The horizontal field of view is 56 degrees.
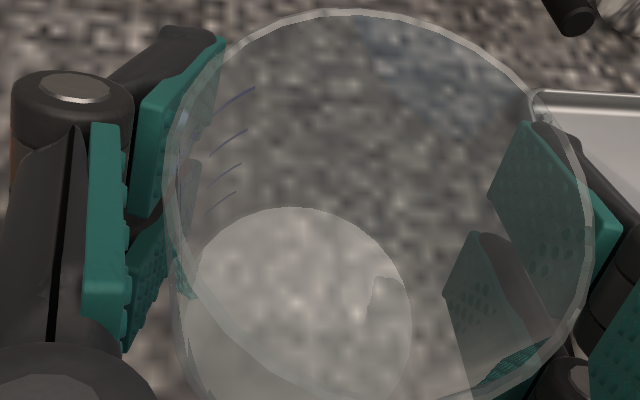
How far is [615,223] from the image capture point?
9.5 cm

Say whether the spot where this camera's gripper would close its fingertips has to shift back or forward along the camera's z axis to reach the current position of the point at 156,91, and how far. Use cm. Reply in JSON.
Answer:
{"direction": "back", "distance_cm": 3.8}

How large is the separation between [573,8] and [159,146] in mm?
190

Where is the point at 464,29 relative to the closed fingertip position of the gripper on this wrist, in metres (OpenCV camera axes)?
(0.068, -0.088, 0.173)

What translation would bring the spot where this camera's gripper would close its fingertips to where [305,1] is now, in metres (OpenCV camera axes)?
(-0.013, -0.098, 0.161)

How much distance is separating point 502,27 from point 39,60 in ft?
0.727

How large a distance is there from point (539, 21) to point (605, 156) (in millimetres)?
84

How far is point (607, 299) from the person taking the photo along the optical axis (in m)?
0.094

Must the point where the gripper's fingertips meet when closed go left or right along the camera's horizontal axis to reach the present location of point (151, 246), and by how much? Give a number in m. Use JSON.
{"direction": "left", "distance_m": 0.036}

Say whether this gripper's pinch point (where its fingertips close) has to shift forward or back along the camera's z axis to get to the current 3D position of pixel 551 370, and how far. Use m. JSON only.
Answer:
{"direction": "back", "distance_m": 0.023}

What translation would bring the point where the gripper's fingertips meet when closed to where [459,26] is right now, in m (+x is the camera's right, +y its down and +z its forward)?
(0.065, -0.090, 0.174)

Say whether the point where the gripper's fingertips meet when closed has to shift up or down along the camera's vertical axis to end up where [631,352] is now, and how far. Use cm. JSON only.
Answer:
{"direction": "down", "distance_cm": 1.8}

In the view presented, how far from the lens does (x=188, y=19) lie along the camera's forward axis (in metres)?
0.271

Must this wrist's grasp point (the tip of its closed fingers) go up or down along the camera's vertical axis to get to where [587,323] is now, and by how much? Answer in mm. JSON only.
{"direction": "down", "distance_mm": 19}

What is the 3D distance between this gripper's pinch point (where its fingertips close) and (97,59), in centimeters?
17.1

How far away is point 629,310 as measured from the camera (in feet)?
0.283

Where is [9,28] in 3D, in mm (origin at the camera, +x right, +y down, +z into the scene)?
(-131, -72, 251)

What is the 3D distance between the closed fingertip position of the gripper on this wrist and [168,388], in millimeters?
112

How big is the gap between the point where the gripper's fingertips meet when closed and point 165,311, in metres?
0.111

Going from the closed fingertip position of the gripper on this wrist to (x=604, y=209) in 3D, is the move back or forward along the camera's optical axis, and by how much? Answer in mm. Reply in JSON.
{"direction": "back", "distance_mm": 30}
